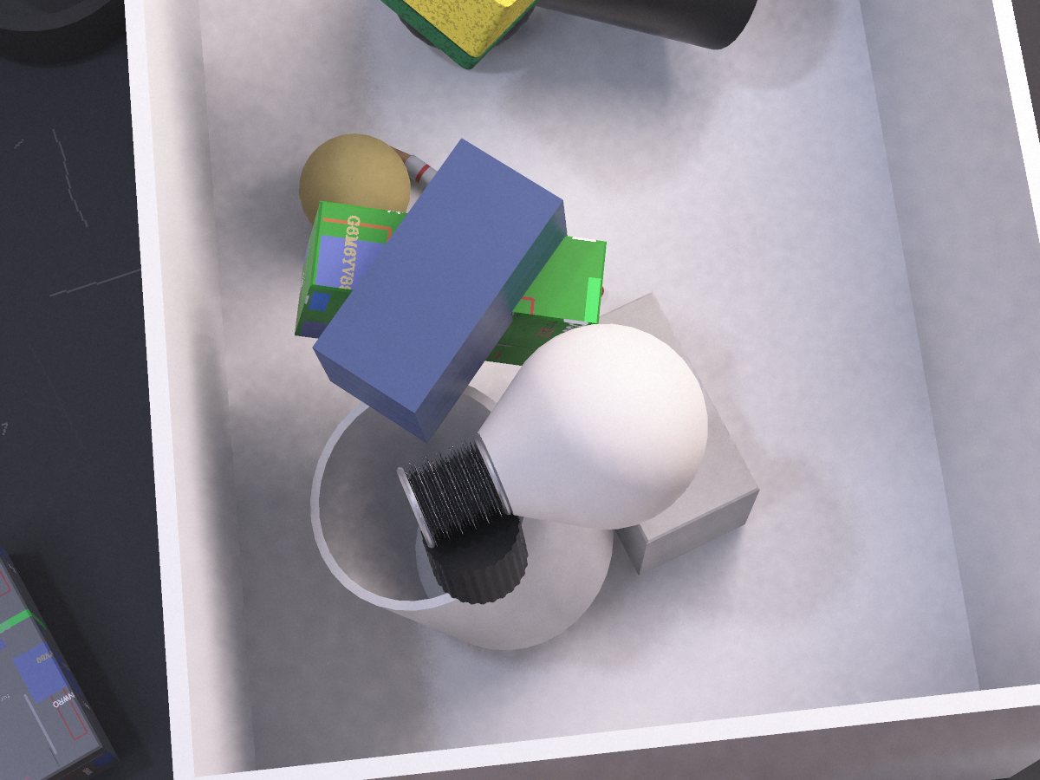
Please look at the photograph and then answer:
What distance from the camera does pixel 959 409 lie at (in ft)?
2.436

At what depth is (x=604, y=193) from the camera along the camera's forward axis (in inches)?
31.90

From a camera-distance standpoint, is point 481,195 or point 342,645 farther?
point 342,645

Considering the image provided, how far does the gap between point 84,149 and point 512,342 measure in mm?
211

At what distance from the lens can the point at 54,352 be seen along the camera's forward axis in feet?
2.604

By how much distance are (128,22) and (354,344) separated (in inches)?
4.62

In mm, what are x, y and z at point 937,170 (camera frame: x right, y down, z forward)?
(140, -74, 739)

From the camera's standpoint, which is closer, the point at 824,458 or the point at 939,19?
the point at 939,19

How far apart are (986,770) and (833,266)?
0.630ft

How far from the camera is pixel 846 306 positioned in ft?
2.617

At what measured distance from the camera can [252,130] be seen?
81.7cm

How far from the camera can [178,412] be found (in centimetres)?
62.7

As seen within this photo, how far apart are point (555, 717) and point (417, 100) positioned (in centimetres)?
23.6

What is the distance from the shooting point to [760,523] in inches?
30.43

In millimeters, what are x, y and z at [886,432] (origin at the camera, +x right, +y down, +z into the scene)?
(130, 15, 783)

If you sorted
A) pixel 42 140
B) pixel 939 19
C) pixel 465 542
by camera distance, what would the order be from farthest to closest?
1. pixel 42 140
2. pixel 939 19
3. pixel 465 542

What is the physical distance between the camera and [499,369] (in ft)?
2.590
